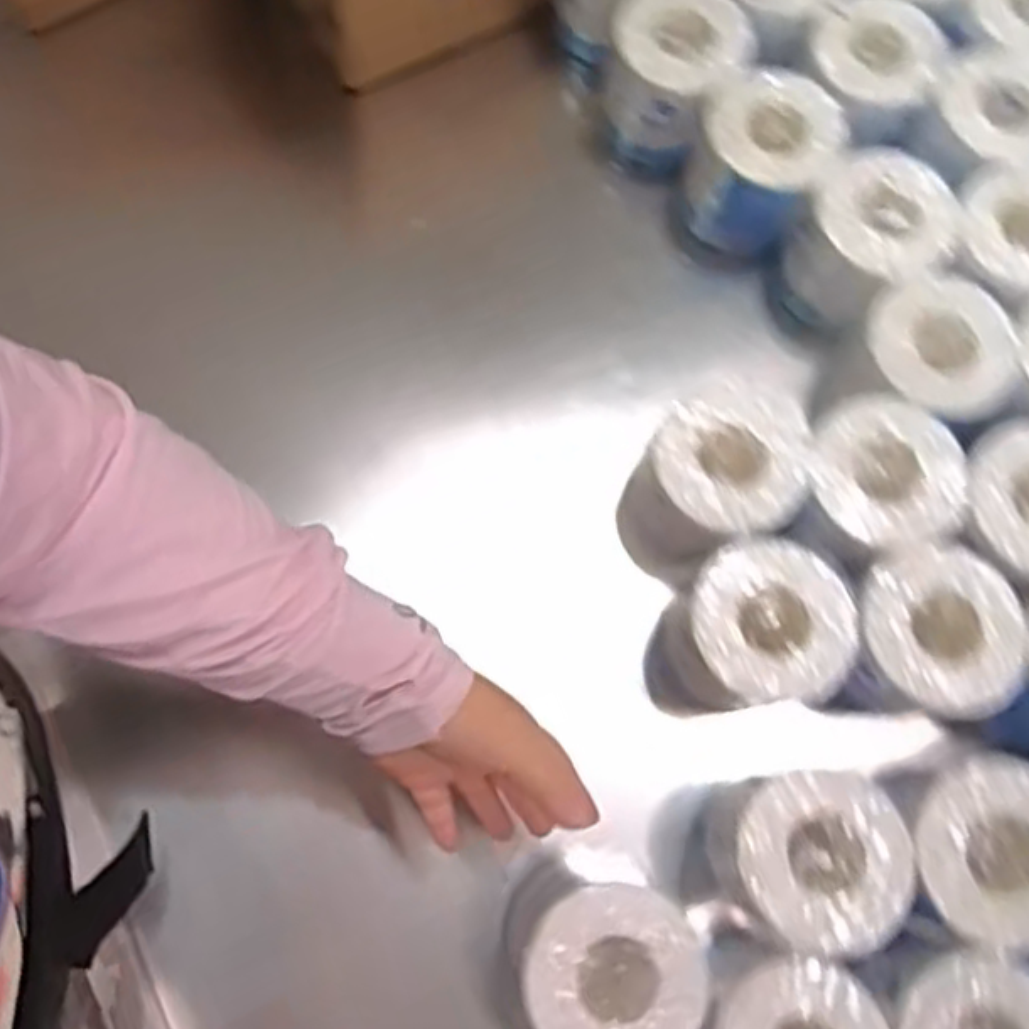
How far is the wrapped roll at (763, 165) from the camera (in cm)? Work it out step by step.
Endpoints: (809, 78), (697, 246)
Actual span ≈ 15.7 cm
Apparent span = √((809 - 697)² + (246 - 78)²) = 202 px
Focal length ≈ 1040 px
Depth = focal length × actual span / apparent span = 1040 × 15.7 / 202 = 80.8 cm
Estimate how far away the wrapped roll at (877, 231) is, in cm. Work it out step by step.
Endpoints: (775, 294), (946, 183)
Actual span ≈ 15.6 cm
Apparent span = √((946 - 775)² + (294 - 183)²) = 204 px
Depth = focal length × actual span / apparent span = 1040 × 15.6 / 204 = 79.5 cm
